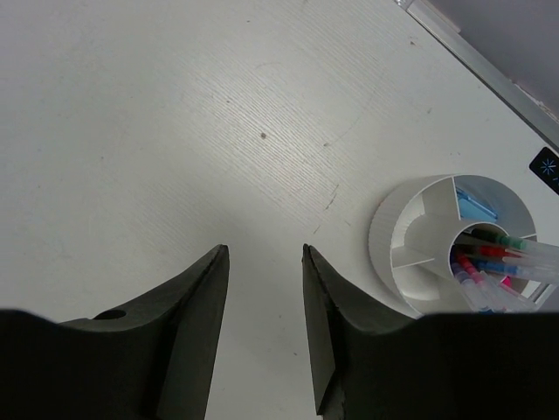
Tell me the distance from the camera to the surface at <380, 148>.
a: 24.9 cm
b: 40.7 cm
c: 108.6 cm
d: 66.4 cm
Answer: b: 40.7 cm
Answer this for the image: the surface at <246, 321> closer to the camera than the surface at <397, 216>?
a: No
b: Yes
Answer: a: No
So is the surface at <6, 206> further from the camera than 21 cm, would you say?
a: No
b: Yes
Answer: b: Yes
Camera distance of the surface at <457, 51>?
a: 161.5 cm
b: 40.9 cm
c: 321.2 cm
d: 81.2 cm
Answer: b: 40.9 cm
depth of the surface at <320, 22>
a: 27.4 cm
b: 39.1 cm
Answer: b: 39.1 cm
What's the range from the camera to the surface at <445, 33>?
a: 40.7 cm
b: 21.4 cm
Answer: a: 40.7 cm
